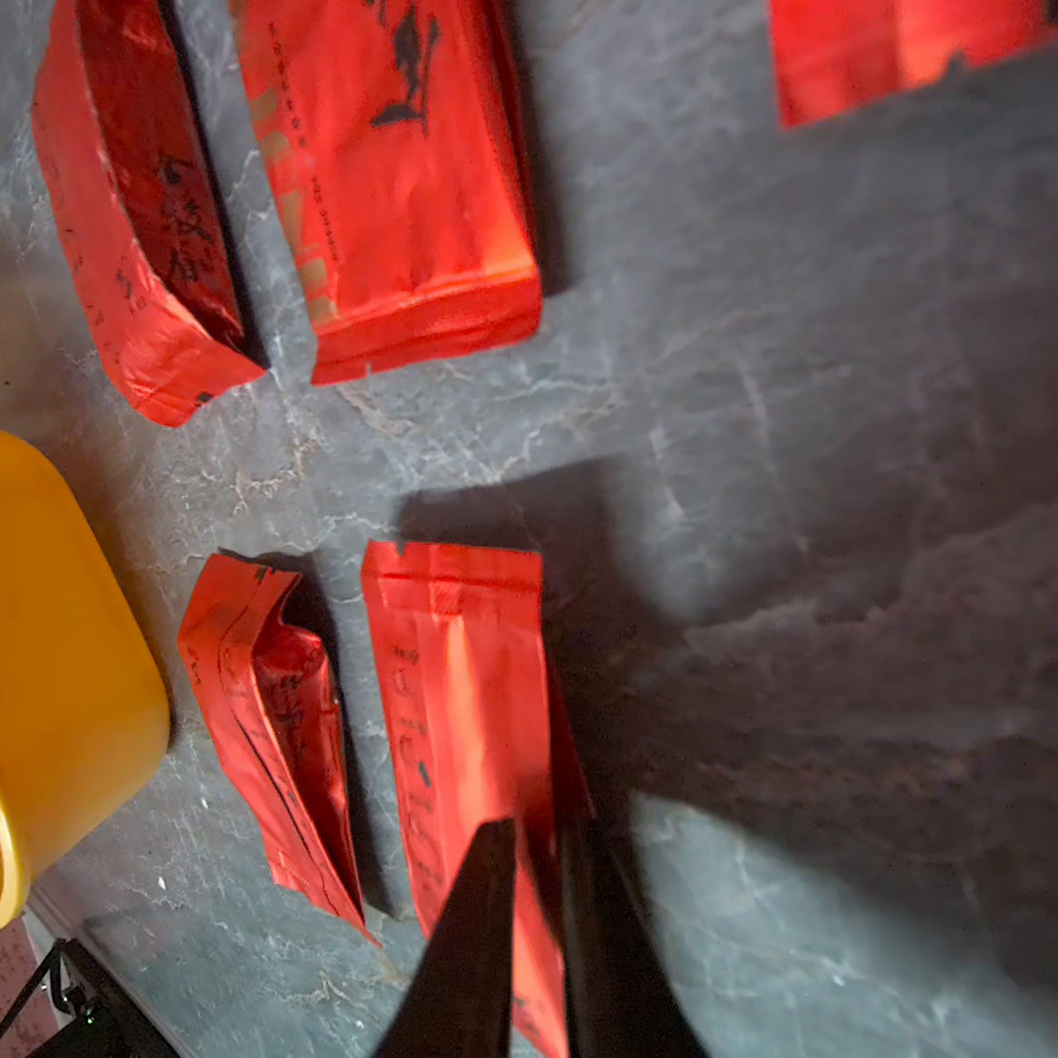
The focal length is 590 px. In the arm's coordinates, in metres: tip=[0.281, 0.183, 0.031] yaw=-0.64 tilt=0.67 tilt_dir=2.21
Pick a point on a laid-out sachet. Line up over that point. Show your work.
Laid-out sachet: at (452, 687)
Where the gripper would land: (543, 850)
Gap right in the picture ≈ -0.022 m
Gap up in the picture ≈ 0.018 m
Picture right, in the arm's axes = (cos(yaw), sin(yaw)) = (cos(-0.64), sin(-0.64)) = (0.802, -0.597)
Picture up, in the arm's axes = (-sin(yaw), cos(yaw)) = (0.597, 0.802)
Move = gap right · picture right + gap up · picture up = -0.022 · (0.802, -0.597) + 0.018 · (0.597, 0.802) = (-0.007, 0.028) m
Goal = tip + move = (0.281, 0.183) + (-0.007, 0.028) = (0.274, 0.211) m
Distance to move = √((-0.007)² + 0.028²) = 0.029 m
Lined up before the move (within 0.02 m)? 0.029 ≥ 0.02, so no
